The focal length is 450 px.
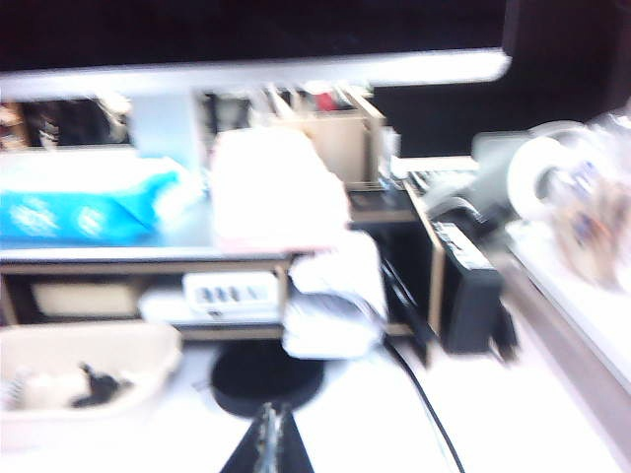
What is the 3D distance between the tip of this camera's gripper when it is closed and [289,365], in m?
0.30

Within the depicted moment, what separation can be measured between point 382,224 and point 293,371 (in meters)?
0.17

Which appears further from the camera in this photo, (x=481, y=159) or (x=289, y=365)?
(x=481, y=159)

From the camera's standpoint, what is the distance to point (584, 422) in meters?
0.34

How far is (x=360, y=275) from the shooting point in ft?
1.17

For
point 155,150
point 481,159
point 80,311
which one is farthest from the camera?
point 481,159

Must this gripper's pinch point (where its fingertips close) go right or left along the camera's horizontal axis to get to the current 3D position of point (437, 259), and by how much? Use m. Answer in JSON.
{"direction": "right", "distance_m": 0.106}

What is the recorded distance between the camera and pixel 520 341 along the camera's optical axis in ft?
1.44

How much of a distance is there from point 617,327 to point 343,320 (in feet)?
0.73

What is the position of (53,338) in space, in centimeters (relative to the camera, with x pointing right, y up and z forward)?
(-23.4, -9.1, 39.5)

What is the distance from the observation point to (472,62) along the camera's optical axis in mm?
376

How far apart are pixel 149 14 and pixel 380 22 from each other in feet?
0.63

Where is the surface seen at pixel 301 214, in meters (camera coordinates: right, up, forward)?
(-0.016, 0.017, 0.358)

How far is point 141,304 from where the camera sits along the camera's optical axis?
41.3cm

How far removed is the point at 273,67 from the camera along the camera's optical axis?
0.39 meters

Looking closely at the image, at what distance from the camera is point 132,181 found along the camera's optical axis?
404mm

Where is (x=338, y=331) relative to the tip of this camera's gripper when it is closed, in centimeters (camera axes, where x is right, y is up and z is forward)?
(2.3, -4.1, 26.6)

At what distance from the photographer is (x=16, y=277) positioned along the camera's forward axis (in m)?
0.40

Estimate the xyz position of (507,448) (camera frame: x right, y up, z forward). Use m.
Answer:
(0.131, -0.151, 0.317)

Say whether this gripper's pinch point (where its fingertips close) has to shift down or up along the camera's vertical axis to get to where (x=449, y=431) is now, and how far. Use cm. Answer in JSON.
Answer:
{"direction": "down", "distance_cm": 10.9}

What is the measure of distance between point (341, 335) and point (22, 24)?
375 mm

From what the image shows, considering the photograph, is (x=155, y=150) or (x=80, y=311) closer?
(x=80, y=311)

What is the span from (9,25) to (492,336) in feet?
1.65

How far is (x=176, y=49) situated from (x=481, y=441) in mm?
393

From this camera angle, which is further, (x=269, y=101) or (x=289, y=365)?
(x=269, y=101)

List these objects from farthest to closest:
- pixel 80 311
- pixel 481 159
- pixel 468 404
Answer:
pixel 481 159 → pixel 80 311 → pixel 468 404

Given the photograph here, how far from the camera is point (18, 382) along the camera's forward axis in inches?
15.64
